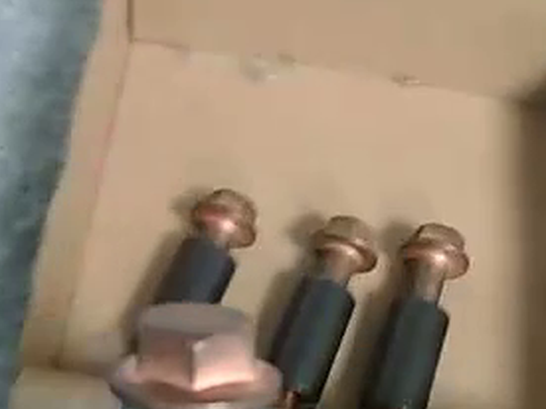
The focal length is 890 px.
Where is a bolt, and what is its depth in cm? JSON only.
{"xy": [436, 259], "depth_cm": 25.6}
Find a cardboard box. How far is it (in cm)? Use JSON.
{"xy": [321, 76], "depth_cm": 30.2}
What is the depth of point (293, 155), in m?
0.286
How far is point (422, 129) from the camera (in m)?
0.296
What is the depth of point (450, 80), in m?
0.300
